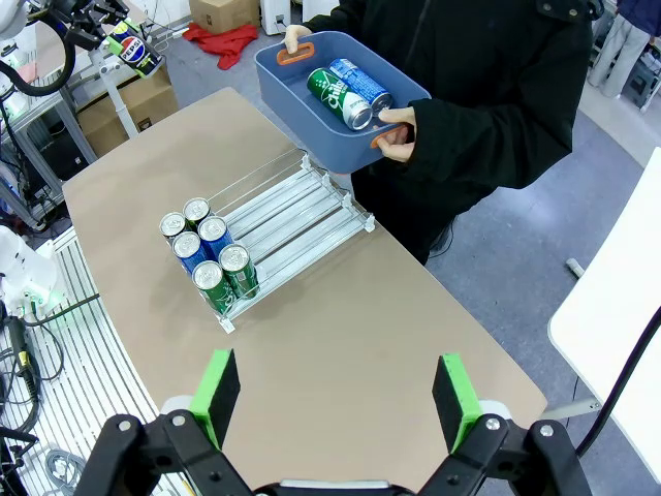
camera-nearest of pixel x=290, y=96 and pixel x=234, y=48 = pixel x=290, y=96
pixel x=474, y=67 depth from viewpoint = 53 cm
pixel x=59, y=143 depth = 180 cm
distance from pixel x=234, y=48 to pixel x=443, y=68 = 250 cm
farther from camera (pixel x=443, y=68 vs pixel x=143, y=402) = pixel x=143, y=402
